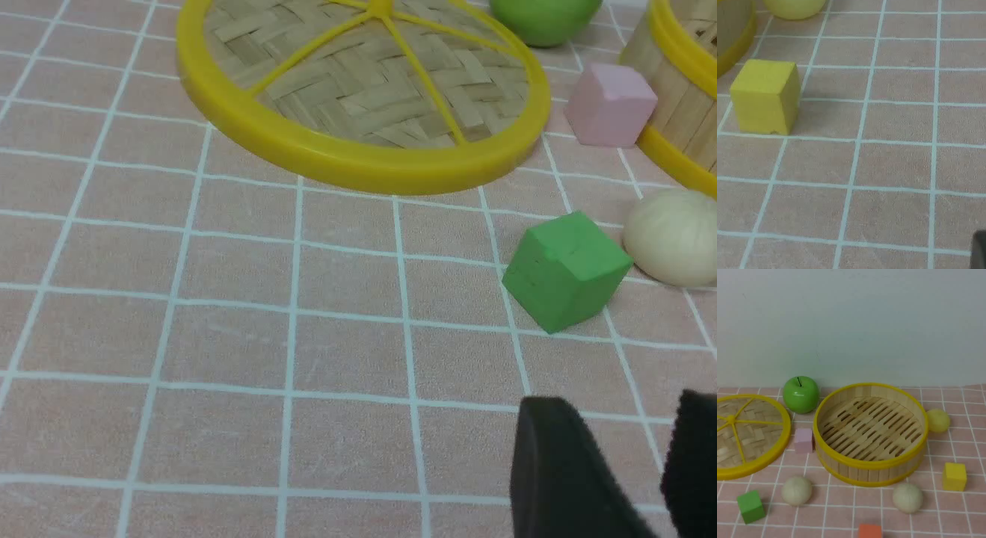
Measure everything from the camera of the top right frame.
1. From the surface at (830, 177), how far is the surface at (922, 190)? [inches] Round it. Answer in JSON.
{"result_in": 2}
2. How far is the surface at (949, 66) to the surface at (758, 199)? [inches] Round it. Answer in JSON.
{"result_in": 7}
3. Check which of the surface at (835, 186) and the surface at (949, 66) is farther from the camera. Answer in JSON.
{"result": "surface at (949, 66)"}
